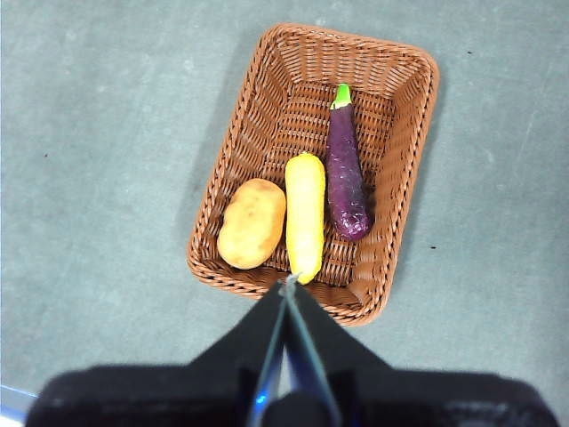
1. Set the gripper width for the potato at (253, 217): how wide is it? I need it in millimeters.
57 mm
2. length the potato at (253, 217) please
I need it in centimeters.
9.1 cm
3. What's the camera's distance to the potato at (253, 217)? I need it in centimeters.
38.4 cm
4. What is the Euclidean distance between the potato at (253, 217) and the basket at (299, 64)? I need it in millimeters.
197 mm
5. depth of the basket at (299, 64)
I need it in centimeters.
46.2 cm
